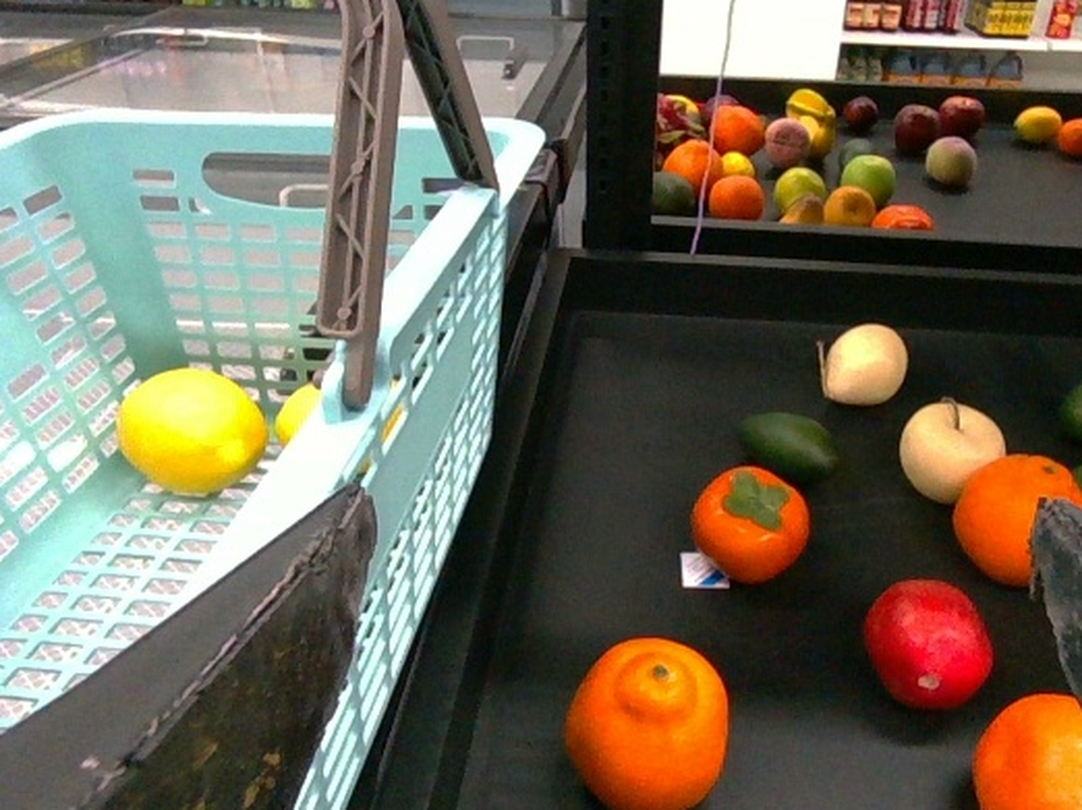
- Toward which side of the frame must the light teal basket at (92, 255) be moved to get to the red pomegranate? Pick left or right.
A) right
B) left
- A
- Is the lemon too broad to fit between fingers with a 20 cm opening?
A) Yes
B) No
- B
- The light teal basket at (92, 255) stays where it is. Does the lemon need to move up or down in the image to get there?
A) down
B) up
- B
- Toward the light teal basket at (92, 255) in the image: is the persimmon moved up or down?
A) up
B) down
- A
- width of the persimmon more than 10 cm?
A) Yes
B) No
- B
